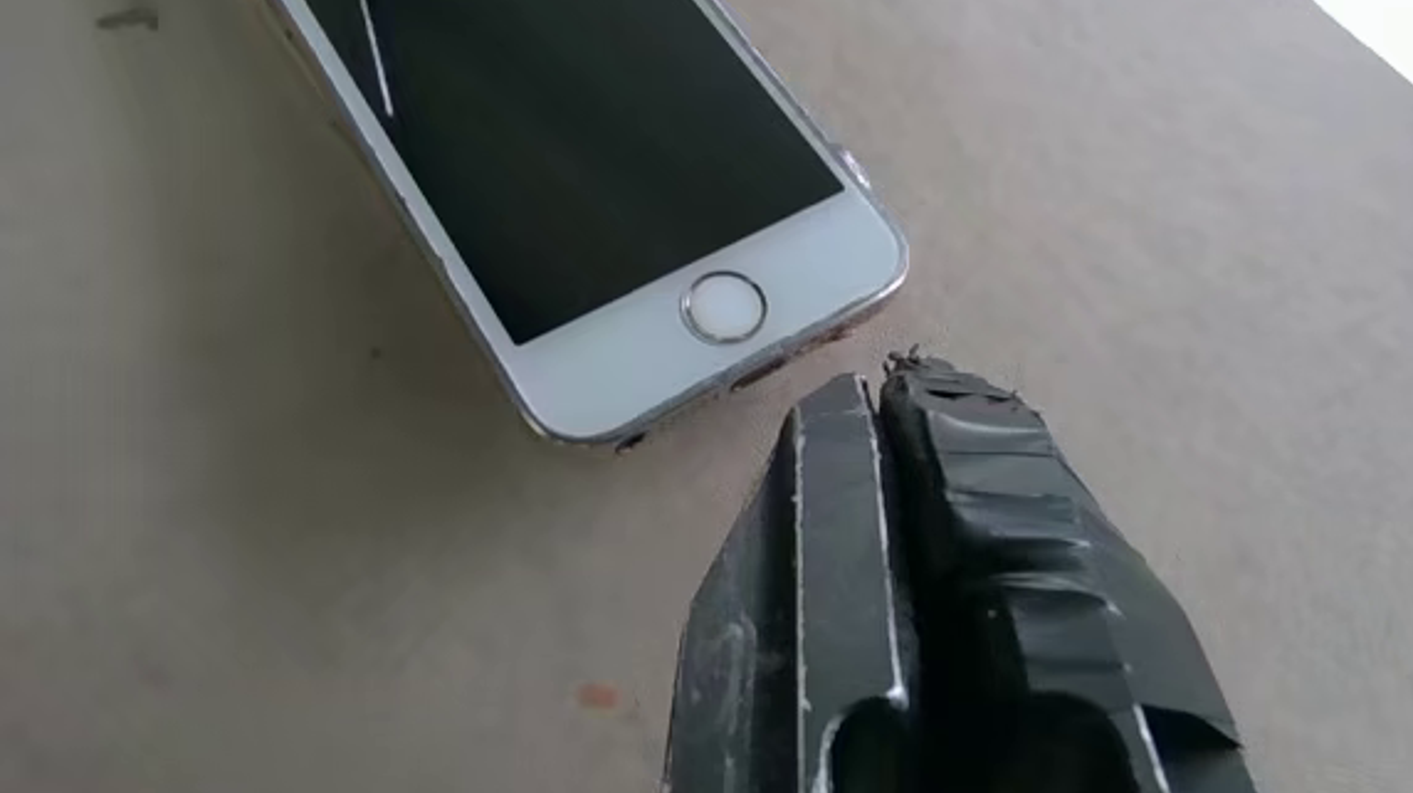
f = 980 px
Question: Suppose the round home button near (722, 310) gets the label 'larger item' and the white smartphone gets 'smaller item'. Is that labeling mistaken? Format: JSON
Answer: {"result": "yes"}

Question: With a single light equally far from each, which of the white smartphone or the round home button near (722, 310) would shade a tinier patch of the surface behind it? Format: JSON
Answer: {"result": "the round home button"}

